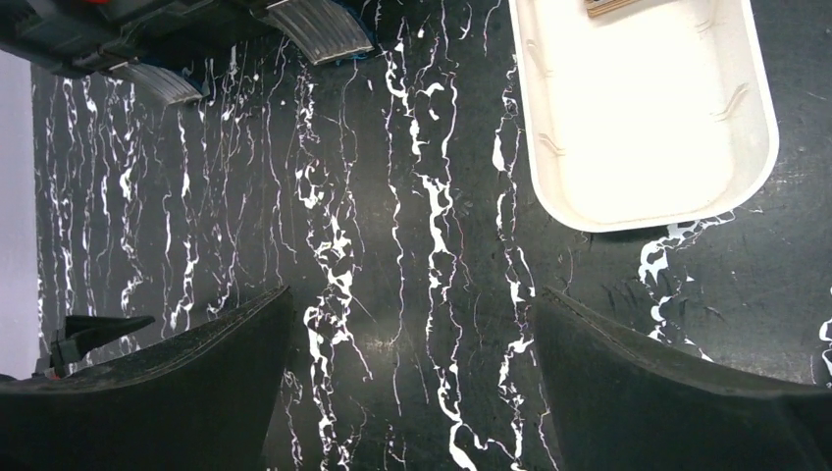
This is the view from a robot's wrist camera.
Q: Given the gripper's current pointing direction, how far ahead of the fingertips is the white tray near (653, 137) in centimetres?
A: Around 13.6 cm forward.
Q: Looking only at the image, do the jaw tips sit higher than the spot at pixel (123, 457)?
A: Yes.
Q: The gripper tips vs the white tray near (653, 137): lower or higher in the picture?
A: The gripper tips are lower in the picture.
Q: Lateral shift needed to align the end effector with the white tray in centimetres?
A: 15.3 cm to the right, more or less.
